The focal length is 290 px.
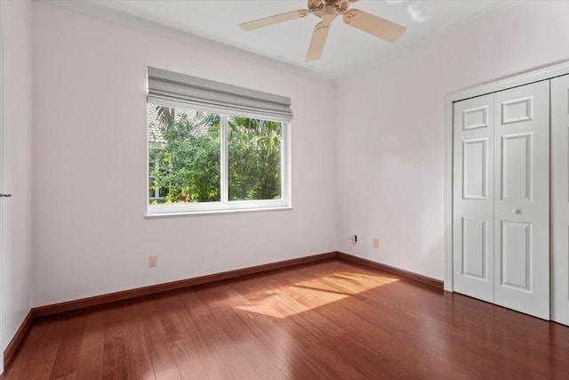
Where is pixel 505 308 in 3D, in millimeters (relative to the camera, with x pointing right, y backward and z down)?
(1911, -2484, 1023)

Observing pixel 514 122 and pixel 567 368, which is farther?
pixel 514 122

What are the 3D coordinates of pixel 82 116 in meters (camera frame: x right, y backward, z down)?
(-1.78, -2.53, -0.65)

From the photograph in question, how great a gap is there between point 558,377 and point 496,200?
1.39m

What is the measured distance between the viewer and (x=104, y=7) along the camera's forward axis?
2.52m

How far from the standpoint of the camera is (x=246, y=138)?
143 inches

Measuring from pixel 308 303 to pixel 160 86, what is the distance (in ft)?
8.33

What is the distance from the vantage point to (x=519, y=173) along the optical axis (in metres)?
2.41

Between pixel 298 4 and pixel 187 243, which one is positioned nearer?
pixel 298 4

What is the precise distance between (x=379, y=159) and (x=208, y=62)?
7.72 ft

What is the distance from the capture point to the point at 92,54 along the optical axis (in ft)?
8.39

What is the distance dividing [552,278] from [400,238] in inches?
54.5

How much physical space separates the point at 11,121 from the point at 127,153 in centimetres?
90

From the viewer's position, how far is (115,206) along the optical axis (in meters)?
2.67

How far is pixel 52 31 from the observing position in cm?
240

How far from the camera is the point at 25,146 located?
85.7 inches

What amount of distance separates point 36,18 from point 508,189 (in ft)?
13.8

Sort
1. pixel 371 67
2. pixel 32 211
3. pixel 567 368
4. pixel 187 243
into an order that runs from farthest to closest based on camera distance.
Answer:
pixel 371 67, pixel 187 243, pixel 32 211, pixel 567 368

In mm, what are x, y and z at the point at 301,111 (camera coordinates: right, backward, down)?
(240, -3971, -1081)

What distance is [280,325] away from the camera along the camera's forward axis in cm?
221

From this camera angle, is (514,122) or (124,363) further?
(514,122)

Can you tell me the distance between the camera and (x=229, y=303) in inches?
104

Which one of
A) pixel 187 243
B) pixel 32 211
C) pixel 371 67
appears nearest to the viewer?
pixel 32 211
